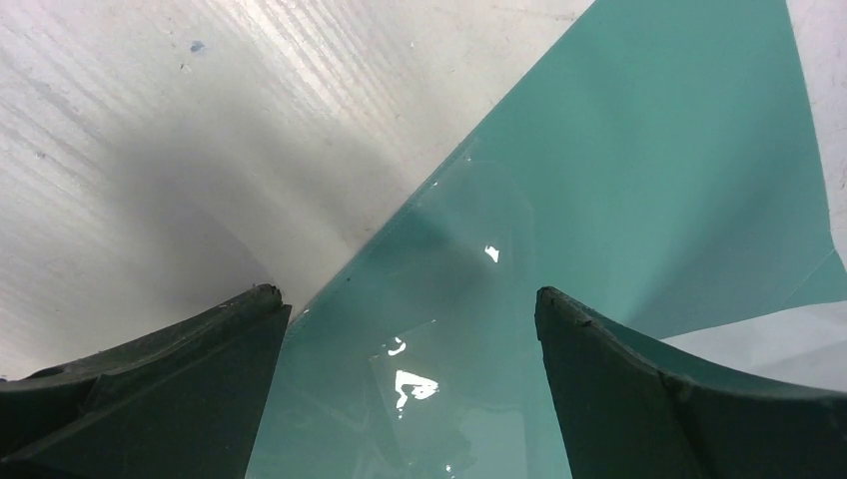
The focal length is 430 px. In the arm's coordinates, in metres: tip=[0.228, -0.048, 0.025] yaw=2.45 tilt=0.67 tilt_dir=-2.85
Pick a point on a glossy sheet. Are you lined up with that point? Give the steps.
Glossy sheet: pixel (627, 190)
Where the gripper would land, going straight down: (388, 274)
Error right in the picture ~ 0.116 m
Error up in the picture ~ 0.023 m
Picture right, in the arm's axes = (cos(yaw), sin(yaw)) = (cos(2.45), sin(2.45)) = (-0.770, 0.638)
Picture up, in the arm's axes = (-sin(yaw), cos(yaw)) = (-0.638, -0.770)
Move = error right * picture right + error up * picture up = 0.116 * (-0.770, 0.638) + 0.023 * (-0.638, -0.770) = (-0.104, 0.056) m
Target = tip + move = (0.228, -0.048) + (-0.104, 0.056) = (0.124, 0.008) m
Distance to move = sqrt((-0.104)**2 + 0.056**2) = 0.118 m
Lined up (within 0.02 m)? 0.118 >= 0.02, so no
